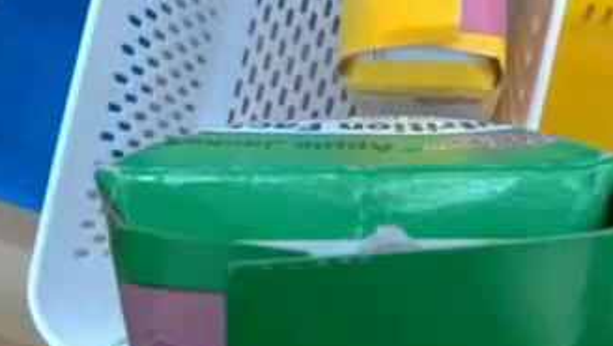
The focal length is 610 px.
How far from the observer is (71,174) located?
0.22 m

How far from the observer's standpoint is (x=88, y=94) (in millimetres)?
216

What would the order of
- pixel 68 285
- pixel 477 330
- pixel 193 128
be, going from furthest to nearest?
pixel 193 128 → pixel 68 285 → pixel 477 330

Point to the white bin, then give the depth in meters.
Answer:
(187, 72), 0.262 meters

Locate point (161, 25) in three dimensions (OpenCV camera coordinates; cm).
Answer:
(-5.6, -5.7, 24.1)

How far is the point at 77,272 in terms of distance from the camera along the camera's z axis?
0.723 ft

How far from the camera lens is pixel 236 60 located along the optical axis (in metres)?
0.28

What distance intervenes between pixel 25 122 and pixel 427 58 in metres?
0.24

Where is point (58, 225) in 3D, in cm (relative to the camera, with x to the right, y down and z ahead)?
(-8.7, 1.9, 21.4)

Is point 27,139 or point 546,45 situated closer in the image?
point 546,45

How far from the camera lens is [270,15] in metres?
0.28

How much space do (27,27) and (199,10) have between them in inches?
4.43

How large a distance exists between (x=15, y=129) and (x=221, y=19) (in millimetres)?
123

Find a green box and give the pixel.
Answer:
[372,331]

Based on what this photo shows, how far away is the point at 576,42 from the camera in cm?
24.8

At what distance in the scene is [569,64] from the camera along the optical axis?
0.817 feet

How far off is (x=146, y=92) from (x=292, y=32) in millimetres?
73

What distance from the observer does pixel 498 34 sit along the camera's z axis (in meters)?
0.14

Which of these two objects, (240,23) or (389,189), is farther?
(240,23)
